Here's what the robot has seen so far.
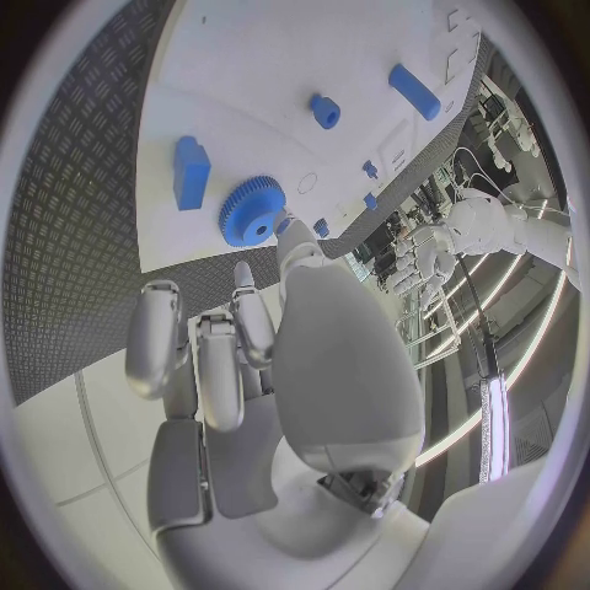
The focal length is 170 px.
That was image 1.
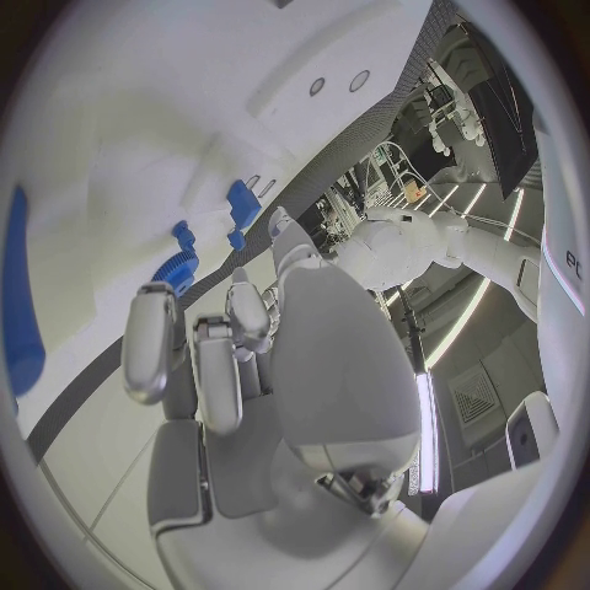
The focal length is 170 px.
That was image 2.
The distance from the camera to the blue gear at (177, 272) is 0.145 m.
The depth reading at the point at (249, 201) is 0.116 m.
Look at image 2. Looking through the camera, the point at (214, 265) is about 0.275 m away.
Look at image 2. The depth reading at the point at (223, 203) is 0.131 m.
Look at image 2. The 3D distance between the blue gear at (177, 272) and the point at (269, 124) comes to 0.135 m.
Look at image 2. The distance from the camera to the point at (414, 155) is 1.990 m.
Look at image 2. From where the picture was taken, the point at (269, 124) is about 0.089 m away.
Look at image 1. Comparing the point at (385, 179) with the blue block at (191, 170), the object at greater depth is the point at (385, 179).
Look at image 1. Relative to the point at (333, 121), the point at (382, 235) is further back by 1.513 m.
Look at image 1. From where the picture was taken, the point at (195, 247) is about 0.129 m away.
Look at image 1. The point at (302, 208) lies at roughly 0.188 m from the camera.
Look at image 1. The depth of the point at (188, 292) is 0.187 m.
